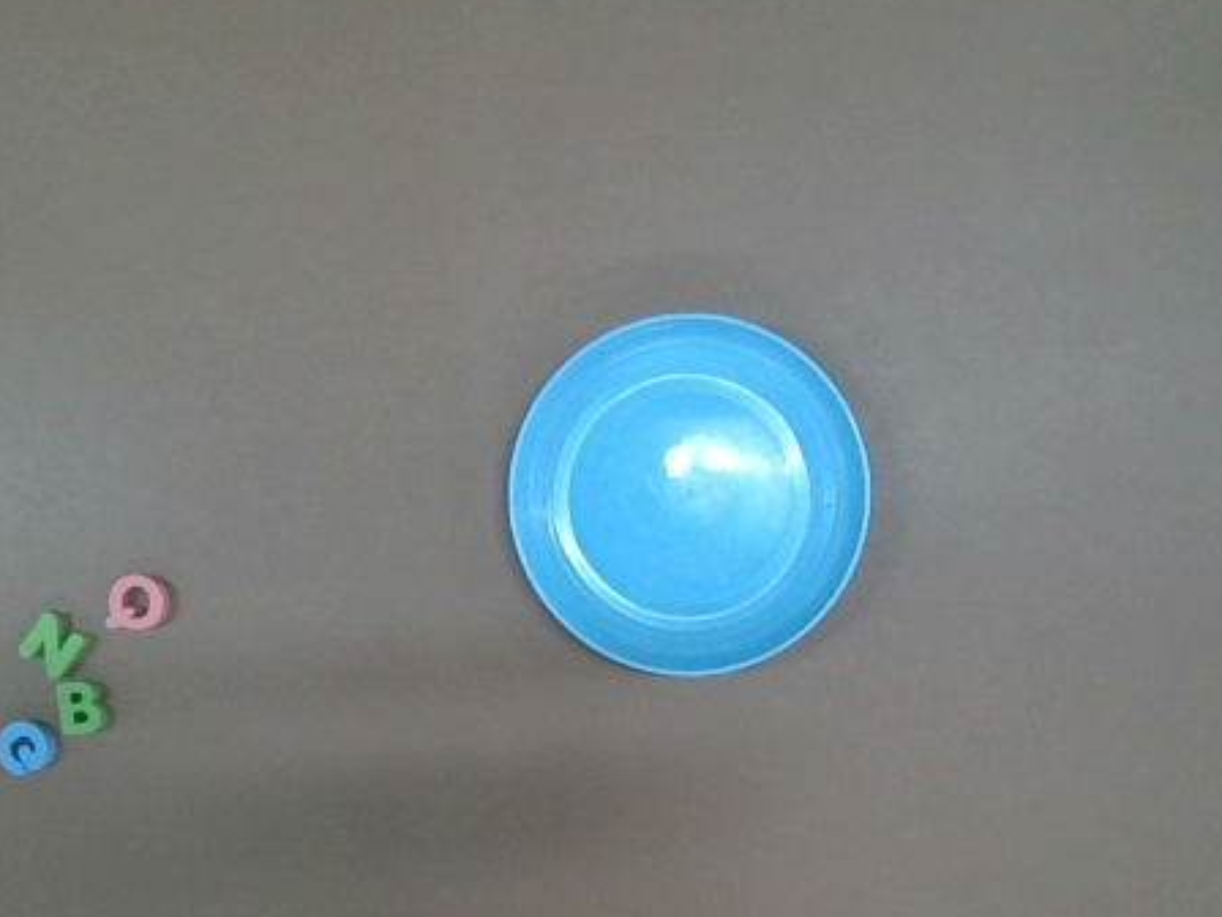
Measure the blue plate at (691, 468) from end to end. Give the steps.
True size ≈ 19.7 cm
Edge pixels: (561, 622), (816, 367)
Apparent size = √((816 − 561)² + (622 − 367)²) = 361 px
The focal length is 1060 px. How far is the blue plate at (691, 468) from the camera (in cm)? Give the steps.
Distance from the camera = focal length × true size / apparent size = 1060 × 19.7 / 361 = 57.8 cm
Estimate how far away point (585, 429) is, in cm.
59.1
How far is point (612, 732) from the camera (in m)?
0.611
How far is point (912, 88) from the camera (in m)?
0.580
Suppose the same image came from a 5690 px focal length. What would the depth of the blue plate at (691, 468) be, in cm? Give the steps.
Distance from the camera = focal length × true size / apparent size = 5690 × 19.7 / 361 = 310.5 cm
